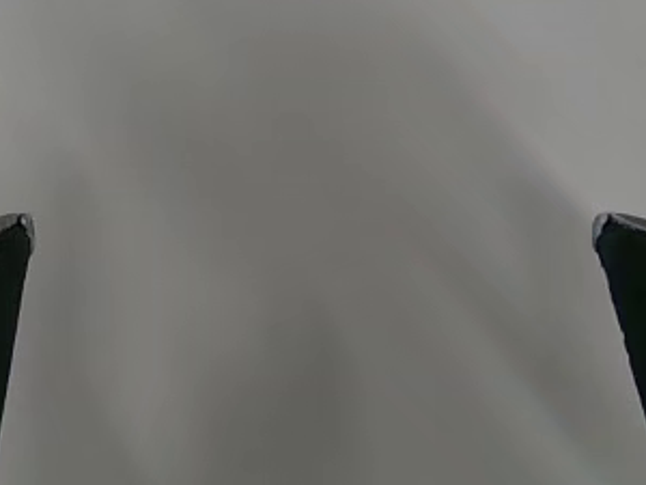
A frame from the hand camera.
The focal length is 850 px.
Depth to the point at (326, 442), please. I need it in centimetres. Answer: Its depth is about 13.0 centimetres.
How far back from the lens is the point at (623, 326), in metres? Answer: About 0.101 metres from the camera.
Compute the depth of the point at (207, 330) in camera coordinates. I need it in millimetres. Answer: About 134 millimetres from the camera.
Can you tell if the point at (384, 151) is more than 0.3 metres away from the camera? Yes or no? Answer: no
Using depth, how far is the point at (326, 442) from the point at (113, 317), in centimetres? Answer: Straight line: 3.9 centimetres.
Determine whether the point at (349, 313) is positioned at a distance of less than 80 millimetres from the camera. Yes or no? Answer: no
